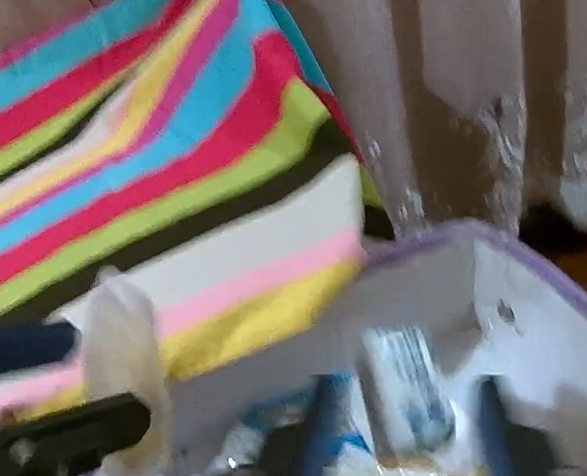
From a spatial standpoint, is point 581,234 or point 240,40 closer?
point 240,40

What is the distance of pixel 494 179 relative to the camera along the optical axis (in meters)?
0.817

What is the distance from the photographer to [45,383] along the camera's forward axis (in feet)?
0.901

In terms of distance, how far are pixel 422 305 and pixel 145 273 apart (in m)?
0.201

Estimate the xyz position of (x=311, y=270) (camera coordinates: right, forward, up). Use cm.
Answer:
(1.0, 28.1, -1.9)

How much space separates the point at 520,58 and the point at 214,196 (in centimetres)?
56.4

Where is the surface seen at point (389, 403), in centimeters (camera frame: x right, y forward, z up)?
(2.2, 10.7, -3.9)

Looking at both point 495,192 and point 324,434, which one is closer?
point 324,434

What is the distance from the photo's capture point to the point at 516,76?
68.6 cm

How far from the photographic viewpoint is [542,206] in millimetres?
946

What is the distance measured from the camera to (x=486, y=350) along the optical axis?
1.151 ft

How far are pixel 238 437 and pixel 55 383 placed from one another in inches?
5.31

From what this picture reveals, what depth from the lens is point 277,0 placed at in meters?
0.440

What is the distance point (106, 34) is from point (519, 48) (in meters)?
0.641

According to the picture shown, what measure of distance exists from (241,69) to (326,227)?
0.661 ft

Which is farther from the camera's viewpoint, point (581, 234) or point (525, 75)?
point (581, 234)

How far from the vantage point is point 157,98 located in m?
0.509

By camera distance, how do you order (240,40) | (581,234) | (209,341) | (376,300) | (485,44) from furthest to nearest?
1. (581,234)
2. (485,44)
3. (240,40)
4. (376,300)
5. (209,341)

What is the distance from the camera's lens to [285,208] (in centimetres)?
33.0

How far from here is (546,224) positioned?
99.6 cm

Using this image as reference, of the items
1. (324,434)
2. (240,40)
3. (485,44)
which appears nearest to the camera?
(324,434)

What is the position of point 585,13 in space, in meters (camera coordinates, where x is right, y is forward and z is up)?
(0.464, 0.637, 0.394)

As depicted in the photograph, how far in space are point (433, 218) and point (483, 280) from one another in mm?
572
